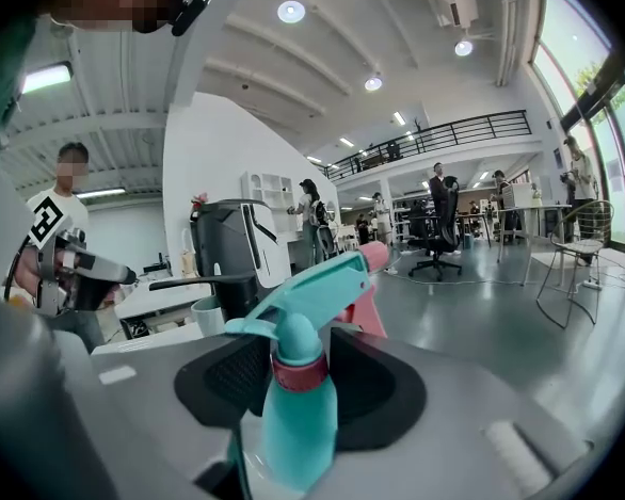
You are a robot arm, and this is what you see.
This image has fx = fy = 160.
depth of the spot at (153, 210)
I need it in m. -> 3.011
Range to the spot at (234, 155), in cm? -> 222.7
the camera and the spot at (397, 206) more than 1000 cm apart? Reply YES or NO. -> NO
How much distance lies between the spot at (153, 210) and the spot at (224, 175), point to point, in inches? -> 112.5
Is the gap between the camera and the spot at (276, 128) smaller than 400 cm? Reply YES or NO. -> NO
